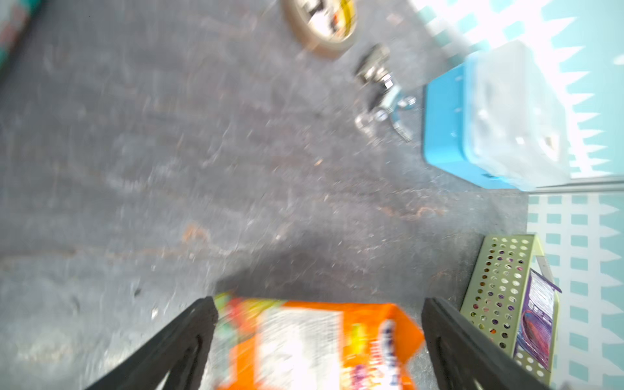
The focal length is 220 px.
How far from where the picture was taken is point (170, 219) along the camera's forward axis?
0.173m

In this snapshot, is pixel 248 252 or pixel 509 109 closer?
pixel 248 252

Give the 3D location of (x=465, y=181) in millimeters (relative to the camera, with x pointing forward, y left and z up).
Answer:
(447, -309, 15)

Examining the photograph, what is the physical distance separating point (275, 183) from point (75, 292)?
0.517ft

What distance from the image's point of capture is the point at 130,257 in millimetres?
159

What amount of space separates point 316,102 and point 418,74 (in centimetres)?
23.1

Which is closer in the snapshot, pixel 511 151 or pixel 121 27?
pixel 121 27

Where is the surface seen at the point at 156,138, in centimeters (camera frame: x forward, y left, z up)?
(17.2, 12.5, 3.7)

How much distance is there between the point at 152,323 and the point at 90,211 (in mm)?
88

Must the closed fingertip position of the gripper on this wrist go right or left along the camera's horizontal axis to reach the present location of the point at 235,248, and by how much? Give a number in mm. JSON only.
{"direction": "left", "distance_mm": 72}

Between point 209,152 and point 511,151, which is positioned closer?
point 209,152

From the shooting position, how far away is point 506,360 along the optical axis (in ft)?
0.201

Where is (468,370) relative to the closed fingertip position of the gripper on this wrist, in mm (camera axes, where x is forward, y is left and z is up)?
(-27, -48, -3)

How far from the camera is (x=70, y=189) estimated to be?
14.5 cm

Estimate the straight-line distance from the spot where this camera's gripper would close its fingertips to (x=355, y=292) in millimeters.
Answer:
194

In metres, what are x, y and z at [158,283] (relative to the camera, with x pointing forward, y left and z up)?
(0.166, 0.119, -0.067)

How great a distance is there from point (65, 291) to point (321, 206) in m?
0.206

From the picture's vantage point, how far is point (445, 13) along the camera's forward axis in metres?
0.408

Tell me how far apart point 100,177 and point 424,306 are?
21.4cm

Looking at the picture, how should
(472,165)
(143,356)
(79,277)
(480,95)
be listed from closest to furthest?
1. (143,356)
2. (79,277)
3. (480,95)
4. (472,165)

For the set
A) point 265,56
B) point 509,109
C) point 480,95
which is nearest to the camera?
point 265,56

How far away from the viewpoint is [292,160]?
23.4 cm

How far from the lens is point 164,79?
0.580ft

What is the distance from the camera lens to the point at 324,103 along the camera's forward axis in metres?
0.263

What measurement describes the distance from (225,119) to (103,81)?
84 mm

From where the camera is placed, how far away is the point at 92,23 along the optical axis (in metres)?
0.155

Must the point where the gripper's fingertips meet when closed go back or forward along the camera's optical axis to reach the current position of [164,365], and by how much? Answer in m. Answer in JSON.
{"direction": "back", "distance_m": 0.028}
